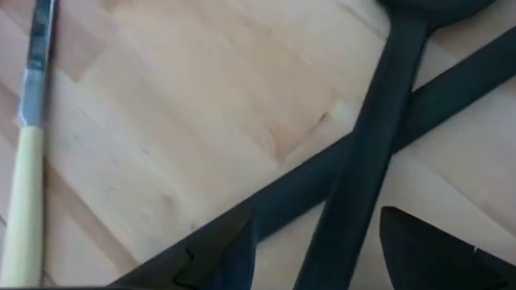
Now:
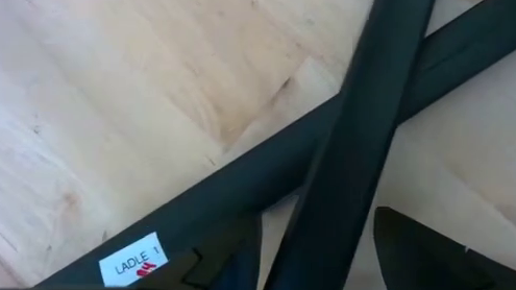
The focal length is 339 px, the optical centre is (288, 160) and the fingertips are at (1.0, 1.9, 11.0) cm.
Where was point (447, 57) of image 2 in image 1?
[431, 104]
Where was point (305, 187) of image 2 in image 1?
[329, 198]
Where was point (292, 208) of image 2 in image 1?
[320, 214]
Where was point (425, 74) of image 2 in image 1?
[420, 112]
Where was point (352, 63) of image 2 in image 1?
[362, 109]
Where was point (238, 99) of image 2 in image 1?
[288, 129]
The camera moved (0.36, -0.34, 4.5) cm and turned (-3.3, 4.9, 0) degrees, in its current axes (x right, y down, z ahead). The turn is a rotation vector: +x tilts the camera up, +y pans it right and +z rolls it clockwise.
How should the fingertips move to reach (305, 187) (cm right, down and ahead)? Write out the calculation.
Match in image 1: (329, 198)
Lens distortion: small
Without the rotation = (329, 198) rotated by (3.3, -4.9, 0) degrees = (300, 178)
Shift in y = 178 - 187 = -9 px, too small to triangulate
Depth ≈ 9.0 cm
Right of the camera = (x - centre x) × depth / focal length = (305 - 288) × 9.0 / 339 = 0.5 cm
Down from the camera = (y - centre y) × depth / focal length = (187 - 160) × 9.0 / 339 = 0.7 cm
Offset = (right, down, depth) - fingertips = (0.5, 0.7, 9.0) - (1.0, 1.9, 11.0) = (-0.5, -1.2, -2.0) cm
If I closed now, would that point be between the fingertips? no
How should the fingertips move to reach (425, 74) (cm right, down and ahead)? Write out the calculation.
Match in image 1: (420, 112)
Lens distortion: small
Without the rotation = (420, 112) rotated by (3.3, -4.9, 0) degrees = (389, 94)
Shift in x = 389 - 425 = -36 px
Pixels from centre = 389 - 288 = 101 px
Depth = (focal length × move right - pixels from centre × move ahead) / shift = (339 × 0.36 - 101 × 4.5) / (-36) = (122.04 - 454.5) / (-36) = -332.46 / (-36) = 9.2 cm
Right of the camera = (x - centre x) × depth / focal length = (425 - 288) × 9.2 / 339 = 3.7 cm
Down from the camera = (y - centre y) × depth / focal length = (74 - 160) × 9.2 / 339 = -2.3 cm
Offset = (right, down, depth) - fingertips = (3.7, -2.3, 9.2) - (1.0, 1.9, 11.0) = (2.7, -4.2, -1.8) cm
If I closed now, would that point be between the fingertips? no
